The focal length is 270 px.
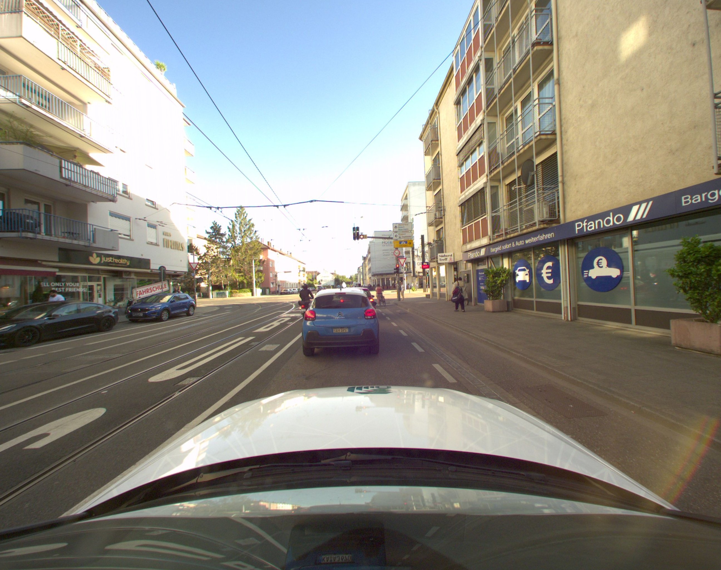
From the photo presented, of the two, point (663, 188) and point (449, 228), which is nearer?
point (663, 188)

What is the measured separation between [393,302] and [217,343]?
16.0 metres

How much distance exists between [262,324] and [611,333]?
37.0 feet

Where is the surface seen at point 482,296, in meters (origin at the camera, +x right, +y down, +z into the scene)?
(6.08, 0.68, 14.08)

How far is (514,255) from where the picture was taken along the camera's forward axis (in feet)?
37.3

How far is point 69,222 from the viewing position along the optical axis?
1523 centimetres

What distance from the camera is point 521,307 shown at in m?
10.8

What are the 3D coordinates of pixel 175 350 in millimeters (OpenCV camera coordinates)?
(-4832, 1695, 6877)

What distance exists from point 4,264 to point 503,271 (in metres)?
20.9

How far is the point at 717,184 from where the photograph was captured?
4.45 meters

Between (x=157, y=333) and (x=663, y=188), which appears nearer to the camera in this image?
(x=663, y=188)

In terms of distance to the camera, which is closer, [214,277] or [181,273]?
[181,273]

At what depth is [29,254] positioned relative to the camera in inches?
490

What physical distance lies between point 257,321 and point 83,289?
462 inches

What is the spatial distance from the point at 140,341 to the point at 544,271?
13363mm

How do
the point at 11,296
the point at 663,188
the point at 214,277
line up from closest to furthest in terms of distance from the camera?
the point at 663,188 → the point at 11,296 → the point at 214,277

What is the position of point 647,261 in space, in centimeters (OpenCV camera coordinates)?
(636, -49, 609)

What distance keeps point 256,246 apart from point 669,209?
61.9m

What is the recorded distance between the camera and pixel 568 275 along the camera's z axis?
8.17m

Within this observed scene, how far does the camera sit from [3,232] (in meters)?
12.2

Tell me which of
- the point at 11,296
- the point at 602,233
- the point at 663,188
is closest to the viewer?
the point at 663,188

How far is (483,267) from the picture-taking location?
13695mm

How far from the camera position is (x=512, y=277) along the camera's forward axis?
443 inches
